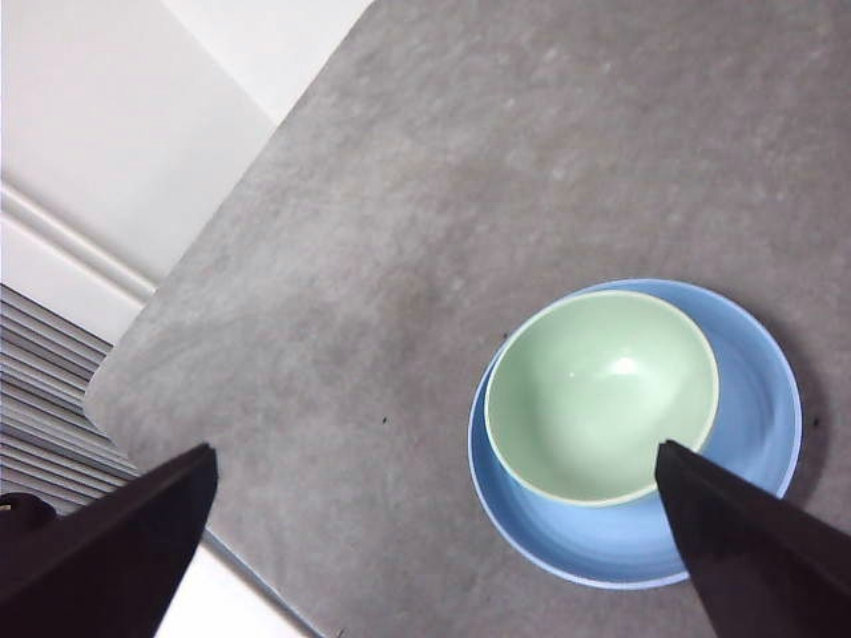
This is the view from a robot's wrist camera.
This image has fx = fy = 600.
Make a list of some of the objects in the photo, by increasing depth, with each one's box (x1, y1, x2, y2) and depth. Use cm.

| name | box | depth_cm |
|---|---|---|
| blue plate | [468, 279, 802, 589] | 34.5 |
| light green bowl | [485, 291, 719, 506] | 40.8 |

